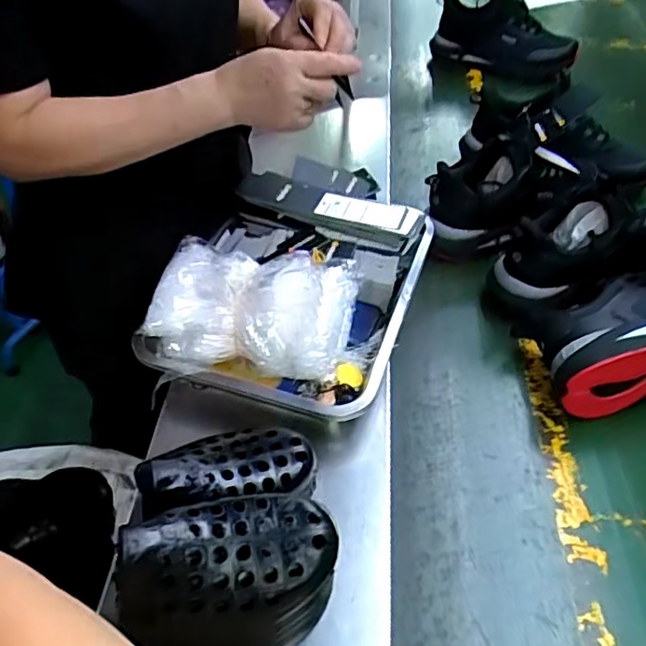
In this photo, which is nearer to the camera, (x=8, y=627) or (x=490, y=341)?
(x=8, y=627)

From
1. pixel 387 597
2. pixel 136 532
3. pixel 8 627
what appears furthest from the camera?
pixel 387 597

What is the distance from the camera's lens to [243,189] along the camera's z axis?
0.773 metres

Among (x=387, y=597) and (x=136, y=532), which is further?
(x=387, y=597)

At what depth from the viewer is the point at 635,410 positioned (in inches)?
27.11

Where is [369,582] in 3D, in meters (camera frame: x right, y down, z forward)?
(0.039, 0.221, 0.526)

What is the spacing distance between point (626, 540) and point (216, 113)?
54.5 centimetres

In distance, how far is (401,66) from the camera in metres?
1.277

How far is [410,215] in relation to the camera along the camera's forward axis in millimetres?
744

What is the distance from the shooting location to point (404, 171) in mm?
997

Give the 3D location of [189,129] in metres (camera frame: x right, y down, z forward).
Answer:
(-0.124, -0.180, 0.574)

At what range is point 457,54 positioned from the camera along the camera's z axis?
1.228 metres

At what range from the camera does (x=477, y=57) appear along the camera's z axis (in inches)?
47.45

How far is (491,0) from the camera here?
1173mm

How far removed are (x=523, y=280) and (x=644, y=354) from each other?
0.167 m

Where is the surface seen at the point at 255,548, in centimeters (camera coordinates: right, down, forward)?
(-4.5, 14.9, 40.8)

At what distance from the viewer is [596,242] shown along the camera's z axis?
721mm

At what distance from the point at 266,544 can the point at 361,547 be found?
0.159 metres

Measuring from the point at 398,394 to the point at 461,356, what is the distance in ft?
0.364

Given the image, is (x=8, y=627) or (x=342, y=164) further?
(x=342, y=164)

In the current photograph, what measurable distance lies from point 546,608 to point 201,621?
300mm

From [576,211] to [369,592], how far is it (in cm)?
50.6

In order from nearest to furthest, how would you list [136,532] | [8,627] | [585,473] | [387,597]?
[8,627] → [136,532] → [387,597] → [585,473]
